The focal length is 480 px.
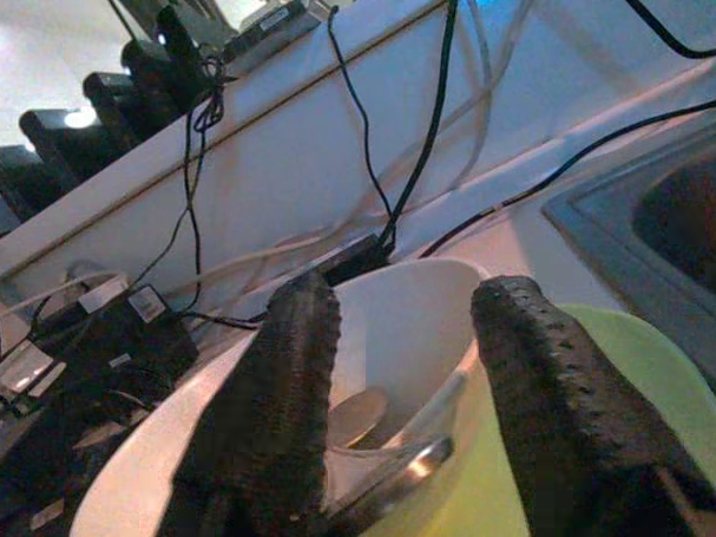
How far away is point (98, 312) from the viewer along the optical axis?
0.496 metres

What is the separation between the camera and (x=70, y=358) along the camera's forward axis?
1.596 ft

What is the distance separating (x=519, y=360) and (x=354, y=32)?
0.422m

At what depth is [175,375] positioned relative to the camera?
51.1 centimetres

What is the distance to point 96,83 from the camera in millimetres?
555

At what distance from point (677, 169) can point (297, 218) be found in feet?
1.137

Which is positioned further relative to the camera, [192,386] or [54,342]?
[54,342]

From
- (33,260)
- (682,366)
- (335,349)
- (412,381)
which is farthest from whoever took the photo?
(33,260)

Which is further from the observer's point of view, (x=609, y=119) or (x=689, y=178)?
(x=609, y=119)

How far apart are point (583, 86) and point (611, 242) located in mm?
203

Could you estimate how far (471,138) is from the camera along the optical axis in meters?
0.459

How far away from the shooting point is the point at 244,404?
6.6cm

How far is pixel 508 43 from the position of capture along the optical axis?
1.368ft

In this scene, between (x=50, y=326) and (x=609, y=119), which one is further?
(x=50, y=326)

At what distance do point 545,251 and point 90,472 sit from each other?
35.5cm

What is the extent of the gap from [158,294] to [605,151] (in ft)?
1.620

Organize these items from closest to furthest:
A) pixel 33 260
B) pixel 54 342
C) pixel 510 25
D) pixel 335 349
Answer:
1. pixel 335 349
2. pixel 510 25
3. pixel 54 342
4. pixel 33 260

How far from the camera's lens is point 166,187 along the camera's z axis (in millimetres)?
528

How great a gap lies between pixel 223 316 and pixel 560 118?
0.419 m

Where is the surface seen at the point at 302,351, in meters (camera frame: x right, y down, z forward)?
(-0.009, 0.013, 0.076)

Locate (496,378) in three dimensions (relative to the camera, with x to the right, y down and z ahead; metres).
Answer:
(0.025, 0.020, 0.085)

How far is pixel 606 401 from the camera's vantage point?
0.060 meters

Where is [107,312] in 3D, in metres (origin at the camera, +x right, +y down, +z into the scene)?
(-0.258, 0.045, 0.494)
